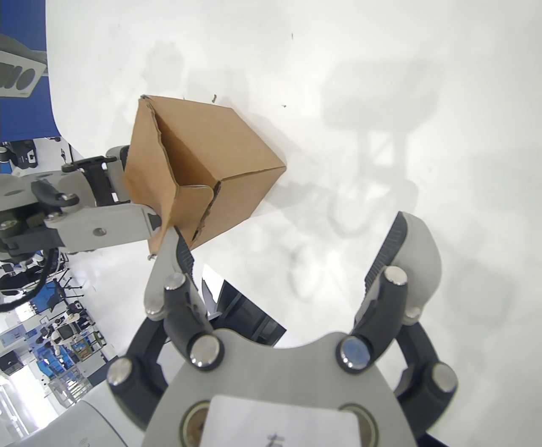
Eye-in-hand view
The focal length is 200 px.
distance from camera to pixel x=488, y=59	9.9 cm
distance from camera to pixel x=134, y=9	20.0 cm
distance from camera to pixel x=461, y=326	15.0 cm
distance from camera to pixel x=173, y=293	7.6 cm
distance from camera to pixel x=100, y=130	30.3 cm
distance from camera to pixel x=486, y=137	11.1 cm
